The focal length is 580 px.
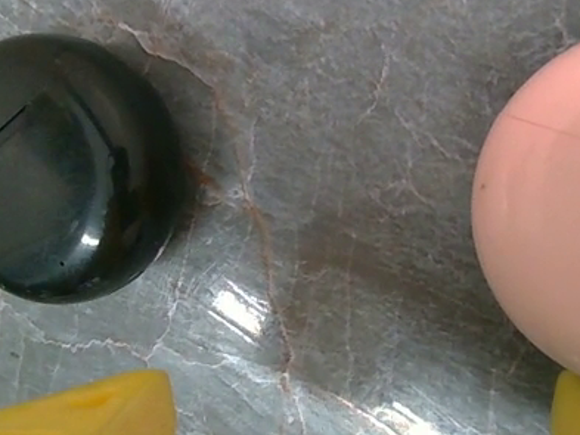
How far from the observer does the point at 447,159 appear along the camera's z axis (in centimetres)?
9.2

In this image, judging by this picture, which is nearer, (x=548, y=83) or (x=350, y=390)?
(x=548, y=83)

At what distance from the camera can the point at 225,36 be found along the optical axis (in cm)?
10.5

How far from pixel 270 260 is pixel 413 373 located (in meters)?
0.033

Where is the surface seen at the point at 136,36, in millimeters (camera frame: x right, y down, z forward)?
(-29, -35, 113)

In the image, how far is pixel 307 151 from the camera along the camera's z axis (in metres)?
0.102

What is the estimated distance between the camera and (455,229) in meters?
0.094

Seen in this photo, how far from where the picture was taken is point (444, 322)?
0.320 feet

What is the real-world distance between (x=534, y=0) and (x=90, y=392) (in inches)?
3.43

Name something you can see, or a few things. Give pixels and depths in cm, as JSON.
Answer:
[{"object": "black case", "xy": [52, 167], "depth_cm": 10.2}]

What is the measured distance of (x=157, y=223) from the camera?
0.106 m

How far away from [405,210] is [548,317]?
3.1 cm

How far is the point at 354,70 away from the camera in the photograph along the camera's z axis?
0.315ft

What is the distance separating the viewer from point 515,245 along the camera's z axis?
0.073 metres

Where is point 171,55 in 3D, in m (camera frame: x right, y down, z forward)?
(-0.022, -0.031, 0.110)

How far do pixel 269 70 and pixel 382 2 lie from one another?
24mm

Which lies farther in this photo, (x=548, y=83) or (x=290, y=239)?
(x=290, y=239)
